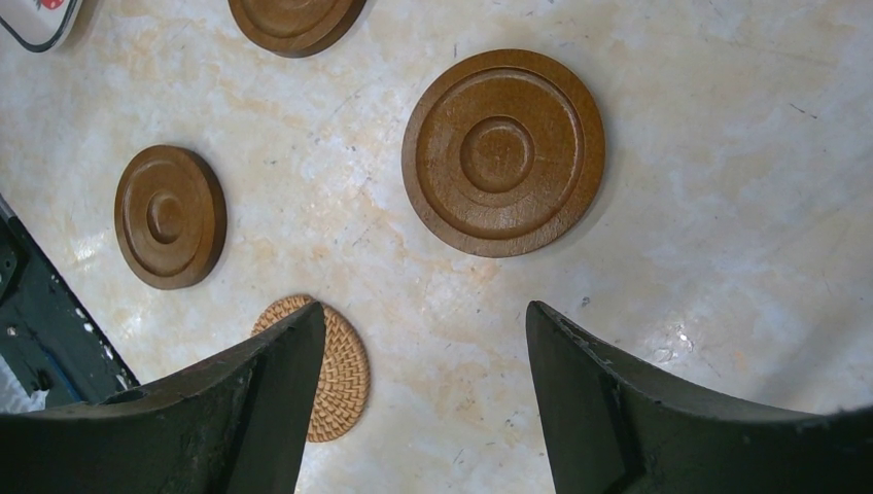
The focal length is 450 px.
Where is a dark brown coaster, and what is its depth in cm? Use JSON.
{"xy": [504, 143], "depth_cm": 23.9}
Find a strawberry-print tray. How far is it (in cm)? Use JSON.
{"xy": [34, 28], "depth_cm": 37.8}
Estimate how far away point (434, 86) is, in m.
0.247
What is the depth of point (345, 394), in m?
0.289
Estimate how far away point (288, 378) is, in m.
0.108
